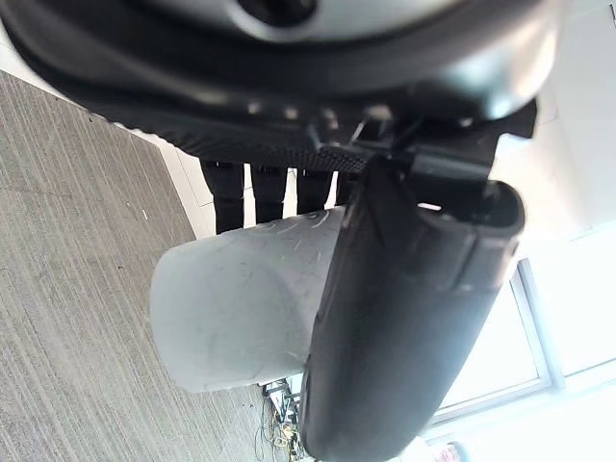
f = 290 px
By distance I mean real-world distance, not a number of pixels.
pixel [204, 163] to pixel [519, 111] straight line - 11.1 centimetres
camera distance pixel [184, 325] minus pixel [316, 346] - 2.9 centimetres
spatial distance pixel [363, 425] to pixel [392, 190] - 4.9 centimetres
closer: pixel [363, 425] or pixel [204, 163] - Pixel [363, 425]
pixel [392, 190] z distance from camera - 5.1 centimetres
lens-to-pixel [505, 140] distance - 6.0 centimetres
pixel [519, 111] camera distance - 5.9 centimetres
